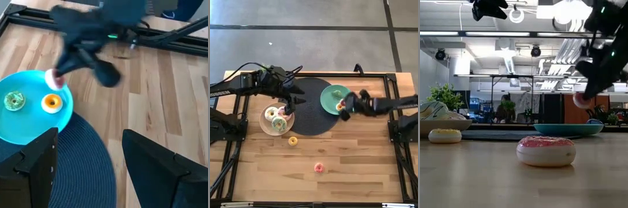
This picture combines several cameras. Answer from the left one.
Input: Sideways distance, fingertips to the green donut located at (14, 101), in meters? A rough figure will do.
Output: left 0.16
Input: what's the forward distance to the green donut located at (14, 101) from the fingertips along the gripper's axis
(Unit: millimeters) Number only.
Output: 326
